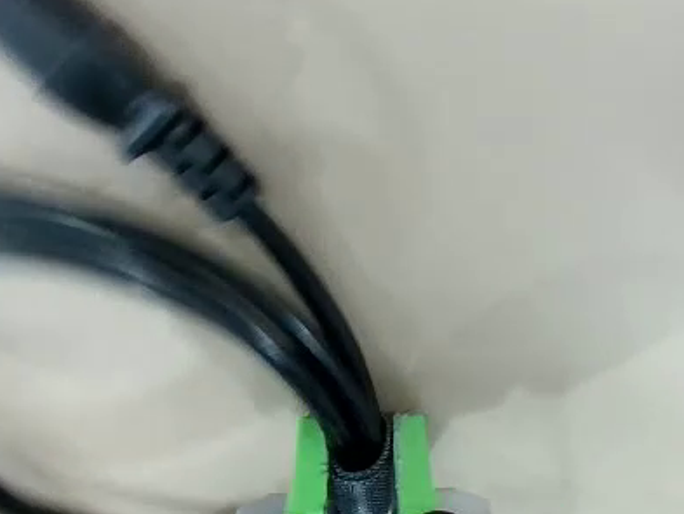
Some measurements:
Operator: How far are the spot at (382, 378) and the spot at (542, 500) from each other?
(A) 0.064 m
(B) 0.016 m
(C) 0.032 m
Robot: A
Operator: How much depth separates the spot at (289, 16) from the spot at (542, 500)?
(A) 0.049 m
(B) 0.025 m
Robot: A
Operator: If you stretched a string from the spot at (107, 257) straight to the spot at (439, 385), how long would it be?
(A) 0.044 m
(B) 0.083 m
Robot: B
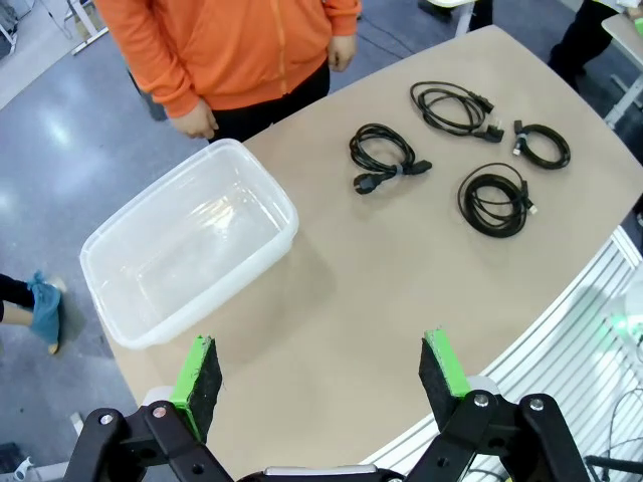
Operator: How far are the spot at (407, 121) and the spot at (393, 355) from each other?
(A) 0.800 m
(B) 1.403 m
(C) 2.461 m
(D) 0.456 m
Robot: D
Operator: How much depth separates the spot at (546, 353) from the spot at (63, 328)?
(A) 0.389 m
(B) 0.829 m
Robot: B
Operator: If you stretched a string from the spot at (277, 305) straight to the spot at (482, 162), how long would it be?
(A) 0.474 m
(B) 1.035 m
(C) 2.261 m
Robot: A
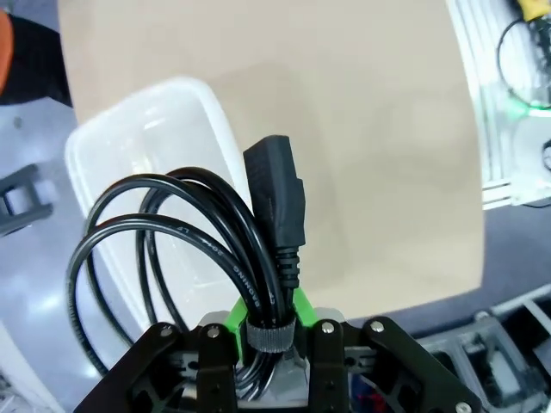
Operator: How far are the spot at (424, 95) and the spot at (456, 72) from each other?
(A) 0.039 m
(B) 0.024 m
(C) 0.063 m
(D) 0.014 m
Robot: C
Operator: How much depth separates the spot at (456, 72) from the spot at (71, 72)?
(A) 0.255 m
(B) 0.025 m
(C) 0.118 m
(D) 0.055 m
Robot: D
Operator: If you stretched a string from the spot at (470, 376) straight to the spot at (398, 118), how long would it be?
(A) 2.153 m
(B) 1.339 m
(C) 0.832 m
(D) 3.465 m
Robot: B
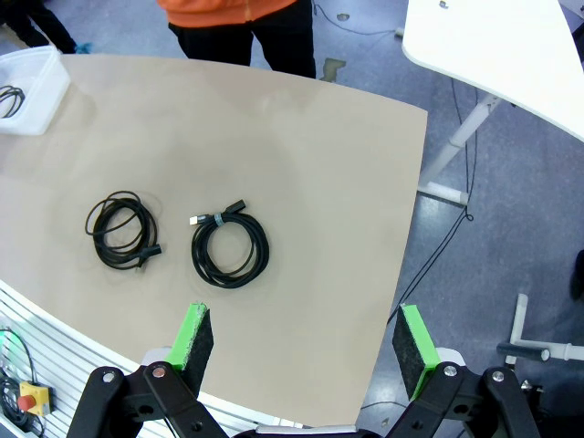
Operator: How far are the spot at (454, 197) and the spot at (282, 357) from each other?
(A) 2.396 m
(B) 1.285 m
Robot: B
Operator: How much depth separates the spot at (146, 95) from the spot at (454, 197)?
(A) 0.833 m
(B) 2.445 m
(C) 1.427 m
Robot: A
Operator: If you stretched a string from the spot at (240, 273) straight to the spot at (146, 95), how long would it be?
(A) 1.241 m
(B) 0.730 m
(C) 0.429 m
(D) 2.111 m
Robot: C
